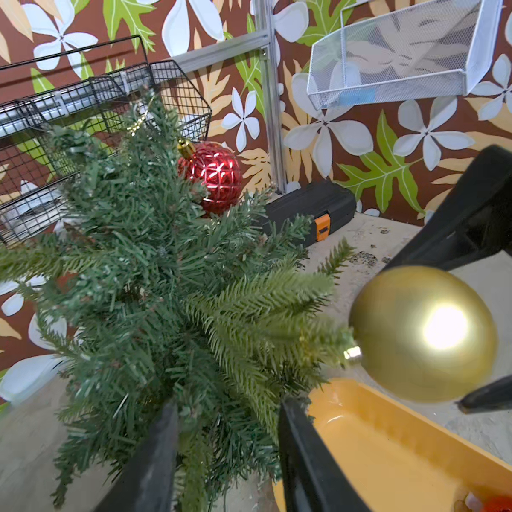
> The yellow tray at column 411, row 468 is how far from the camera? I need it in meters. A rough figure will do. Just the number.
0.33
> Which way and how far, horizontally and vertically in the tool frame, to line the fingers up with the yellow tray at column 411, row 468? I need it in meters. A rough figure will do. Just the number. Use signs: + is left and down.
[-0.21, 0.27]
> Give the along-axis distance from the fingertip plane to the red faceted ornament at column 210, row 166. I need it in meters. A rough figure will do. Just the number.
0.15
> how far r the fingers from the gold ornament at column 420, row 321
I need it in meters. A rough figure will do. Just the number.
0.08
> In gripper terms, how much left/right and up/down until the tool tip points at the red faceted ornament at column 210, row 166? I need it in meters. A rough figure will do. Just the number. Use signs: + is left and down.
[0.01, -0.05]
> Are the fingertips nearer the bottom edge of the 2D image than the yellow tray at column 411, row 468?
no
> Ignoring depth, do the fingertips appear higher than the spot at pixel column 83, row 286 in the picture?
no
